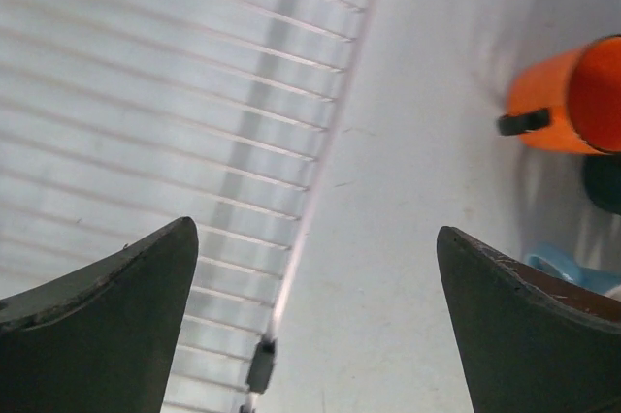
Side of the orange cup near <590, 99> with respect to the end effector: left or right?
Right
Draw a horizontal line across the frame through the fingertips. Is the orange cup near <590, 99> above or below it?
Above
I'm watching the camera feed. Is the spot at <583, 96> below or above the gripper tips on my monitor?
Above
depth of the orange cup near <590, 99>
Around 36.8 centimetres
